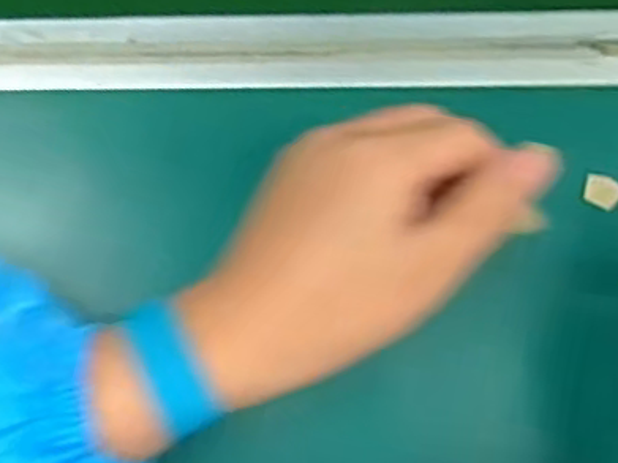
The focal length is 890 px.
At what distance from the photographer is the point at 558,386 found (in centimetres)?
45.3

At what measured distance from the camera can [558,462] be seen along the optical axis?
450 millimetres

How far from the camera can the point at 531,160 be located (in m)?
0.338

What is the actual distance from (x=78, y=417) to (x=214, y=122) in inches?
7.26

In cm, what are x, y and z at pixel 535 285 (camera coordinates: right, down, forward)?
(10.3, 2.4, 45.8)

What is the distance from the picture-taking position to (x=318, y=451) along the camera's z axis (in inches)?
18.70

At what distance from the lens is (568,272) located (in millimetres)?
453

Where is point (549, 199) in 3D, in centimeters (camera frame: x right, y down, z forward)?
(11.1, -1.7, 45.9)

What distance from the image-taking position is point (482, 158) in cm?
33.5

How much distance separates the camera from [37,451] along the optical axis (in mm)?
287

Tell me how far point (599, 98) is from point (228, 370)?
244 millimetres

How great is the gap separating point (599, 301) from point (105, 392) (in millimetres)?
250

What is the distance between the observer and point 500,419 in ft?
1.501

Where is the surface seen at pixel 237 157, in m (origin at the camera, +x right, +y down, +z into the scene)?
(-0.036, -0.037, 0.435)

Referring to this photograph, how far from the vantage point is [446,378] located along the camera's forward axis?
0.470 m

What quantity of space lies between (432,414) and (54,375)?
22.4cm

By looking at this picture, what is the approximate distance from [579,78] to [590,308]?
0.357 ft

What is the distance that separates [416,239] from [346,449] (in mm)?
191
